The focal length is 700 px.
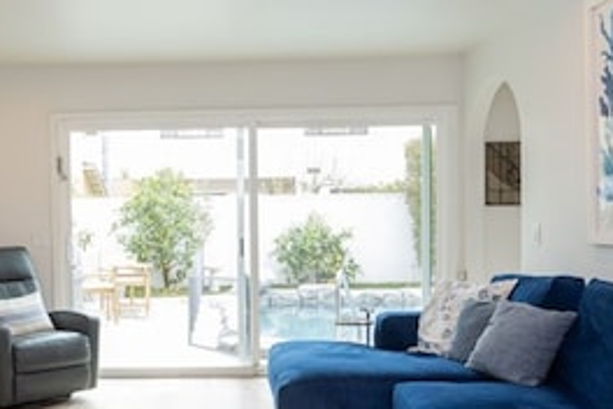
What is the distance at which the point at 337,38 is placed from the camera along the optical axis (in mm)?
4763

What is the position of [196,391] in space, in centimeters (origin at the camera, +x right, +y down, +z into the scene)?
(-78, 130, 475)

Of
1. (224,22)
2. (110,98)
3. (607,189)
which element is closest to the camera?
(607,189)

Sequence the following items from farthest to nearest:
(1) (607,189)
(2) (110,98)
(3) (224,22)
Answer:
(2) (110,98) > (3) (224,22) > (1) (607,189)

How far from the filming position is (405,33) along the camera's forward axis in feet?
15.7

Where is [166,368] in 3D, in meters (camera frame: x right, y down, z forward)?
(-1.08, 1.24, 5.16)

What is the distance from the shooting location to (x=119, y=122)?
17.0 feet

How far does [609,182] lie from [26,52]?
358 cm

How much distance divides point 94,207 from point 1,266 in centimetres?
94

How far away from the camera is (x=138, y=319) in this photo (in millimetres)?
5424

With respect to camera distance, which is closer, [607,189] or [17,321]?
[607,189]

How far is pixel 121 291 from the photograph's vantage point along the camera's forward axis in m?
5.38

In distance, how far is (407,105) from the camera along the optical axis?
5446 mm

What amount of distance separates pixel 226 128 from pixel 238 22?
1.28m

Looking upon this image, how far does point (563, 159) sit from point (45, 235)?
3467 mm

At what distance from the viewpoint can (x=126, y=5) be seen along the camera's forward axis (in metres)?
3.73

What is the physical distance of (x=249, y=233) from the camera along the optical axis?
209 inches

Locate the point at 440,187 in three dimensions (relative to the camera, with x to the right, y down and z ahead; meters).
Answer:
(0.94, -0.11, 5.48)

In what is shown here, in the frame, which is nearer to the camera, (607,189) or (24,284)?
(607,189)

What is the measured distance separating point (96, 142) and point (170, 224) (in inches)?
33.6

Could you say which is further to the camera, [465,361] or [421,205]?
[421,205]

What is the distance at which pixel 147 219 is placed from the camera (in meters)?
5.38

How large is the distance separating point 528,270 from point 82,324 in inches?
111
